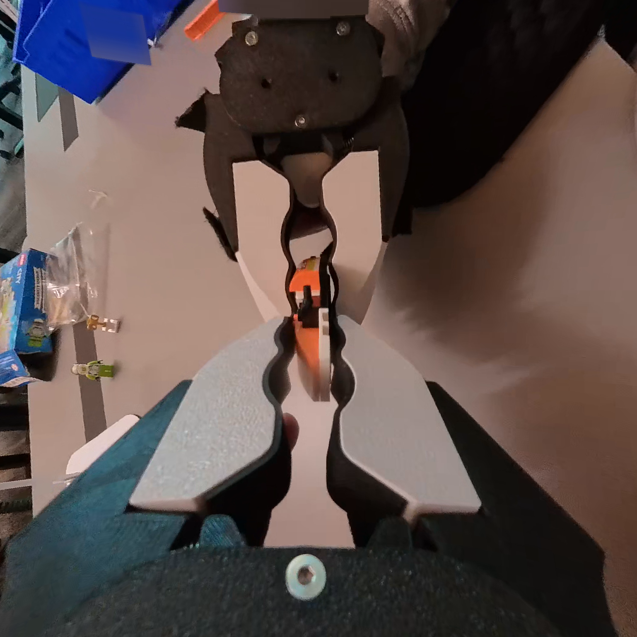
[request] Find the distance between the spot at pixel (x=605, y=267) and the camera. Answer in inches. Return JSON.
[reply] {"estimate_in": 7.9}
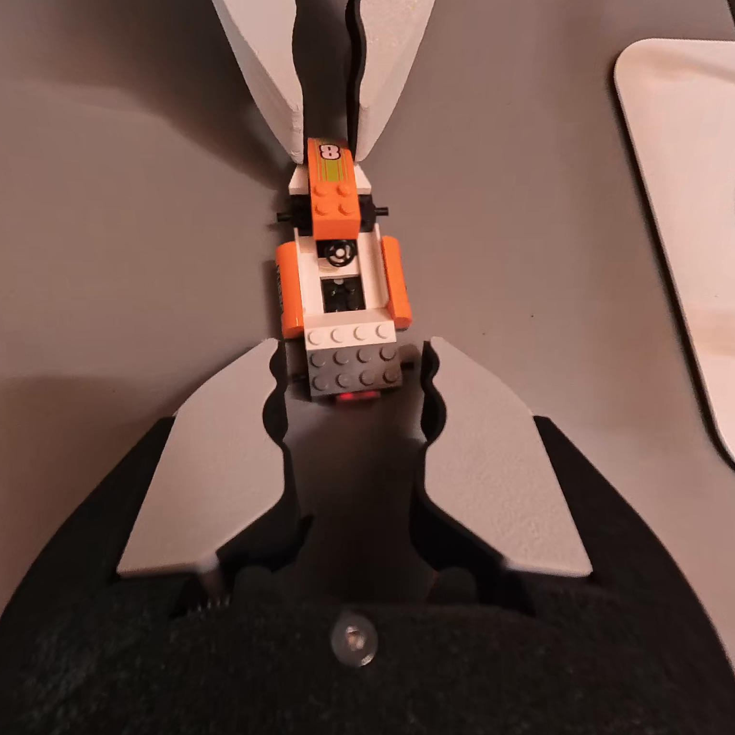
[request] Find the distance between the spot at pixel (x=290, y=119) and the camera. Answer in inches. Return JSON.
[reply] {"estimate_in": 5.1}
